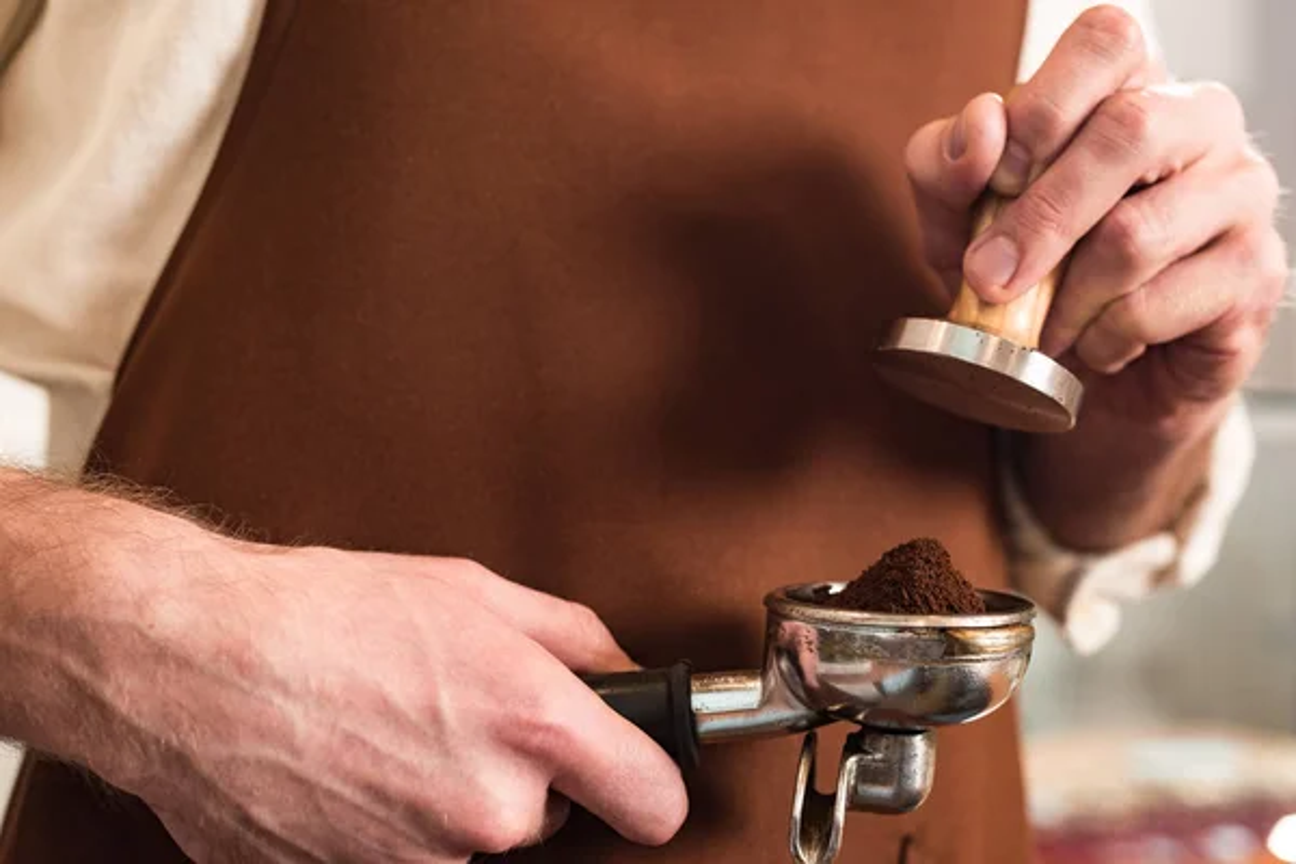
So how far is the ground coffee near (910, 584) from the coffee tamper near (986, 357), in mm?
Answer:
77 mm.
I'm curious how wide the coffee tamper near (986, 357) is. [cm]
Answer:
5.7 cm.
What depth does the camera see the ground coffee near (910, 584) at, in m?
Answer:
0.544 m.
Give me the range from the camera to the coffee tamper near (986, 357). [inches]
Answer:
22.9 in.
